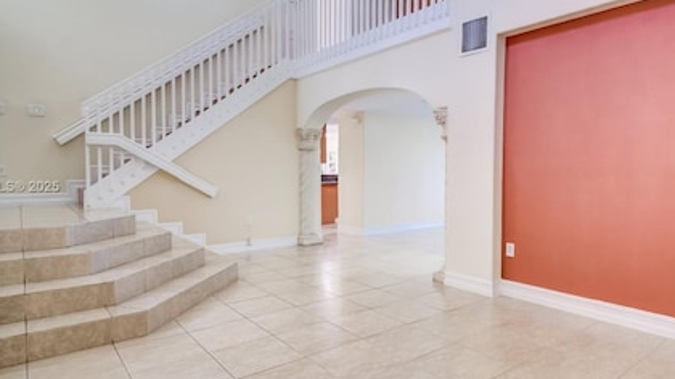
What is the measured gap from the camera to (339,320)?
3.08 meters

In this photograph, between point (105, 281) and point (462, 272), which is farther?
point (462, 272)

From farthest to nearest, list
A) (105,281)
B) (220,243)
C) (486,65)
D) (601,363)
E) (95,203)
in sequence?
(220,243) > (95,203) > (486,65) > (105,281) > (601,363)

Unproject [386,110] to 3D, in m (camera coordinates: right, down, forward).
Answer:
(0.89, -1.39, 7.06)

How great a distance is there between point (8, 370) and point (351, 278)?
8.93 ft

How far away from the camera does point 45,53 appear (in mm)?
5110

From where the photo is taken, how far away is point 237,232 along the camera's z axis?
568 cm

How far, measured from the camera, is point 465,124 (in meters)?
3.70

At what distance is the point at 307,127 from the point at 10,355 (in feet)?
13.9

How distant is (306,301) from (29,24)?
4.59 meters

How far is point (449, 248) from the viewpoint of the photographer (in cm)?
389

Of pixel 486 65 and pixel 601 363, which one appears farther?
pixel 486 65

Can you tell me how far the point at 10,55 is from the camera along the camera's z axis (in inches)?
194

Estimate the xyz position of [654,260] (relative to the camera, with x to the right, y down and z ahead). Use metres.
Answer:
(2.24, 0.50, 2.70)

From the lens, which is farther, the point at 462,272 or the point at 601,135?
the point at 462,272

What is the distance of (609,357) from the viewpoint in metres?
2.38

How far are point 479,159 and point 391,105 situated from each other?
303 centimetres

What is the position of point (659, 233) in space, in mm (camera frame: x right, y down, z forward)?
(2257, 309, 2676)

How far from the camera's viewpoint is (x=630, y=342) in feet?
8.42

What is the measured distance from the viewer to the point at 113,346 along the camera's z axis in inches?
106

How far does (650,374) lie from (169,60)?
18.5 feet

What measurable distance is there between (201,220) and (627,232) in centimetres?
460

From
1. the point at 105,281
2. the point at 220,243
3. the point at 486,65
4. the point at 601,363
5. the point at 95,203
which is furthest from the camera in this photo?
the point at 220,243
